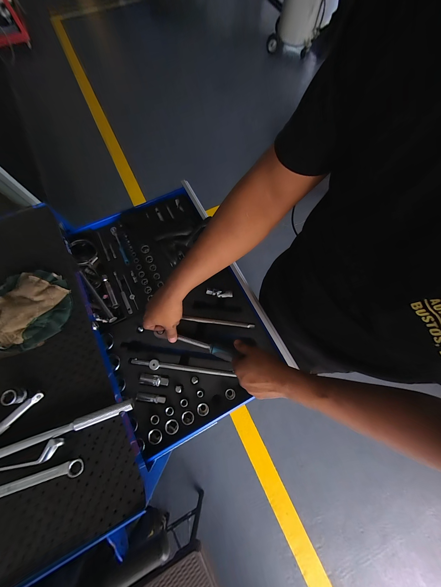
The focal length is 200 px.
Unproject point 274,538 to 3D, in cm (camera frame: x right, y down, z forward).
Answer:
(26.5, 120.1, 99.8)

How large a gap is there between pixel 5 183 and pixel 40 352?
1.510 meters

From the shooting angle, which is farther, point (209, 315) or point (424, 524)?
point (424, 524)

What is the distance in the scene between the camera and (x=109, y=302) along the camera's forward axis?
50.8 centimetres

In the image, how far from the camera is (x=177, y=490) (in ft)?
3.278

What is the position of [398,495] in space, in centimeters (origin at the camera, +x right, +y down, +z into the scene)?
(94.8, 107.9, 108.4)

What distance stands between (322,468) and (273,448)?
289mm

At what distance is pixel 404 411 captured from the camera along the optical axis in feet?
0.906

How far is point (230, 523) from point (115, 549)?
944mm

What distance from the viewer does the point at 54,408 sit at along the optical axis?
1.199 ft

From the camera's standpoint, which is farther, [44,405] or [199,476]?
[199,476]

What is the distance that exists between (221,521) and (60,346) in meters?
1.169

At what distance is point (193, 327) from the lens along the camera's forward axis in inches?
19.73

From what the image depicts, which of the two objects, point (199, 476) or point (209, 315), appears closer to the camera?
point (209, 315)

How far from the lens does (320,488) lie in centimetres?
109.1

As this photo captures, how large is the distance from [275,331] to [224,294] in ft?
0.507

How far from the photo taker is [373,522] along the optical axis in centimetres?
103.5

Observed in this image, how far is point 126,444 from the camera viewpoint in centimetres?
35.8

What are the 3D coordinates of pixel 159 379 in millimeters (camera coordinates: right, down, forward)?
(-140, 196, 463)

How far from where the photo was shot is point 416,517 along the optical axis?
1.042m

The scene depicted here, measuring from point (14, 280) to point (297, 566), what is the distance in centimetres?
164.3
